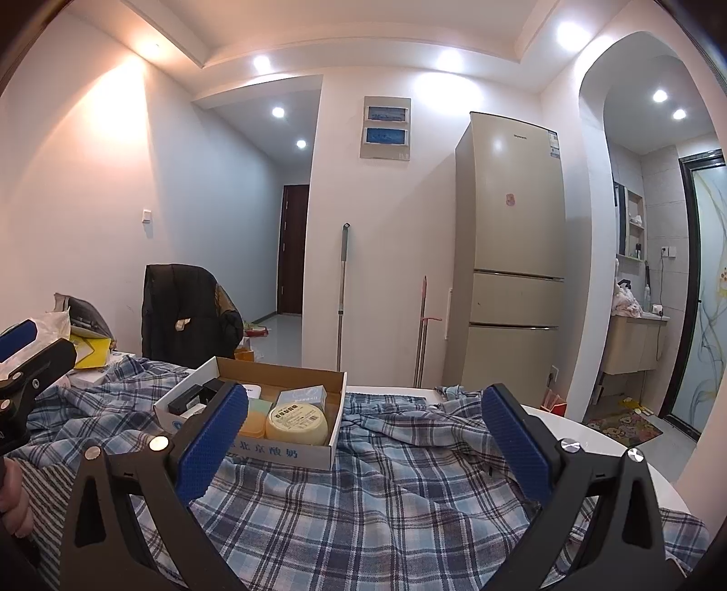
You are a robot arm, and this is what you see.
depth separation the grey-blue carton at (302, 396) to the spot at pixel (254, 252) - 3.25 m
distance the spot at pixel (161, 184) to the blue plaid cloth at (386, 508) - 2.47 m
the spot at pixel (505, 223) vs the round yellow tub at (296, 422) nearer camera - The round yellow tub at (296, 422)
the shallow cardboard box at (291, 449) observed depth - 0.26 m
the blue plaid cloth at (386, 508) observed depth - 0.22 m
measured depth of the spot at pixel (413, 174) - 1.63 m
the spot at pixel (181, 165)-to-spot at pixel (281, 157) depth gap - 1.78 m
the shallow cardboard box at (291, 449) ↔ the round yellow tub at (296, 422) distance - 0.03 m
